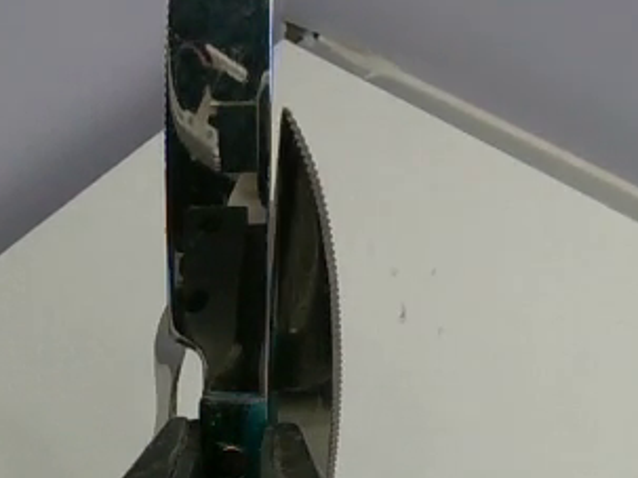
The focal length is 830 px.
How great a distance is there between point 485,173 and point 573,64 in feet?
0.26

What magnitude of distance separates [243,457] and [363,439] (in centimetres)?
25.1

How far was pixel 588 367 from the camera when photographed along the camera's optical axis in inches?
15.95

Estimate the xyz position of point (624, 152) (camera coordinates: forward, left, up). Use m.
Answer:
(0.506, -0.179, 0.049)

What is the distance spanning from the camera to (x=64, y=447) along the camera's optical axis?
0.35 metres

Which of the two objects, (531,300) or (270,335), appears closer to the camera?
(270,335)

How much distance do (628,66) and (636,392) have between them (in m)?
0.18

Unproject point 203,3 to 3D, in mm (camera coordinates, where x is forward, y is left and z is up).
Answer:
(113, 16, 31)

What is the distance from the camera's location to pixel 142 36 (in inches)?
18.88

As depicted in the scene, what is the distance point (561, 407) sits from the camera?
0.39 m

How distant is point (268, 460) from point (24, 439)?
0.878 feet

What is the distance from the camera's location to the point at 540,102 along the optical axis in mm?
519

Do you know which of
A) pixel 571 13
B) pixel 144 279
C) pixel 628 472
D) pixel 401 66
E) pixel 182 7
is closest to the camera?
pixel 182 7

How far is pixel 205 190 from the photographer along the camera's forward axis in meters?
0.12

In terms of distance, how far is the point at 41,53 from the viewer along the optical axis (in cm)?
42.0

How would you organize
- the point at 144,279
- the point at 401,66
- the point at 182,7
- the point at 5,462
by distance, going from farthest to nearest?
the point at 401,66
the point at 144,279
the point at 5,462
the point at 182,7

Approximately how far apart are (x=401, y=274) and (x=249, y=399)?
31.4 centimetres

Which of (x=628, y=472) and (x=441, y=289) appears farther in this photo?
(x=441, y=289)

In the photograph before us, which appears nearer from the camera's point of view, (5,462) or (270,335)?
(270,335)

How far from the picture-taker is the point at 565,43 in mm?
488

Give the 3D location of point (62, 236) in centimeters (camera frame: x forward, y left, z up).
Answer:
(42.9, 13.5, 0.1)

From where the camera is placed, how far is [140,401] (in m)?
0.37

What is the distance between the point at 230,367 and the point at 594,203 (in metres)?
0.40
